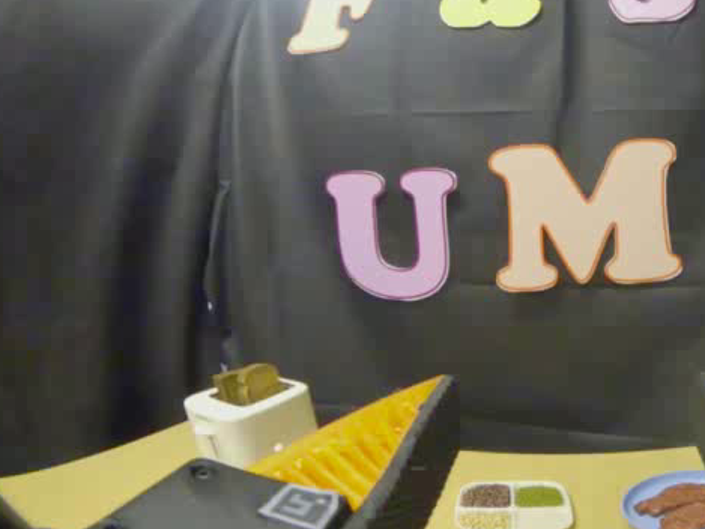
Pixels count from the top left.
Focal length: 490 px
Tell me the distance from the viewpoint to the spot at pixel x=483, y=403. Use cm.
Measured from the camera, the spot at pixel x=483, y=403 is 93.5 cm away.

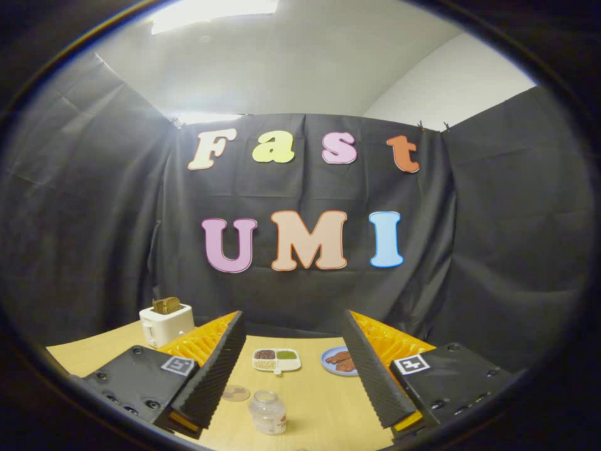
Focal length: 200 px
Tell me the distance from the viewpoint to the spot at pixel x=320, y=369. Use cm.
Measured from the camera, the spot at pixel x=320, y=369 is 47.4 cm away.

